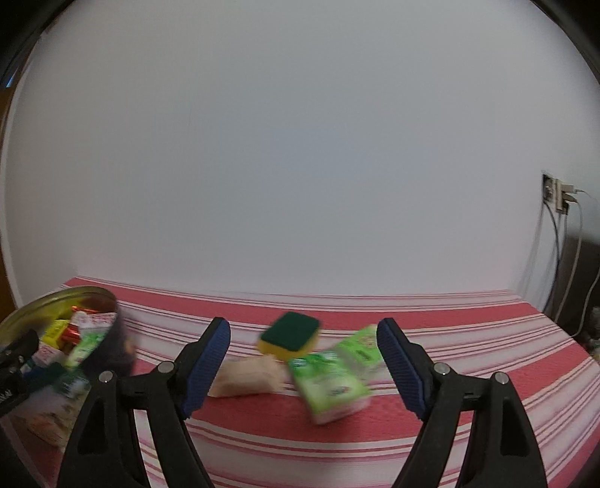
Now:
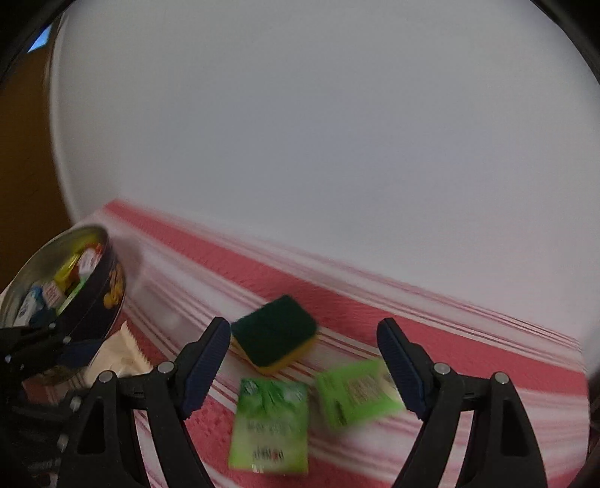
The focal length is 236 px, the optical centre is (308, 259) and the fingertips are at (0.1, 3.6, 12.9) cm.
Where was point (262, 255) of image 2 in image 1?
[264, 302]
